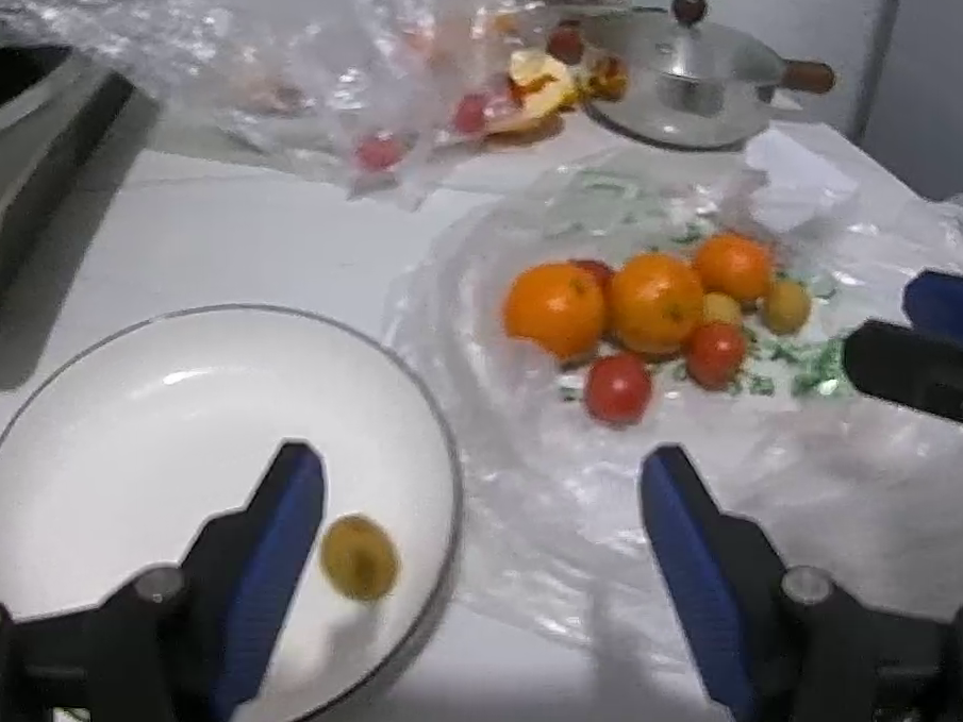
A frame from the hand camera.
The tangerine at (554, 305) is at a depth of 0.26 metres.
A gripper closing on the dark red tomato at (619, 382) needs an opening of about 0.03 metres.
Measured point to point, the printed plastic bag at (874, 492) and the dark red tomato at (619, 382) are 0.12 metres apart.
